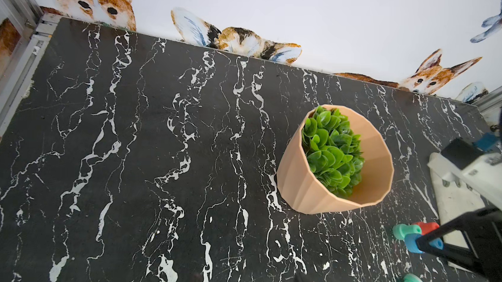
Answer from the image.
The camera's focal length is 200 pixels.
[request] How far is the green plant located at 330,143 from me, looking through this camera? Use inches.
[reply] 9.4 in
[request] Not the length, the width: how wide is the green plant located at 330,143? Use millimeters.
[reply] 103 mm
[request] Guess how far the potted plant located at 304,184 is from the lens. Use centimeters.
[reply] 24.6 cm
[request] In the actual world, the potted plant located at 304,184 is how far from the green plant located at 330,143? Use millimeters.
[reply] 55 mm
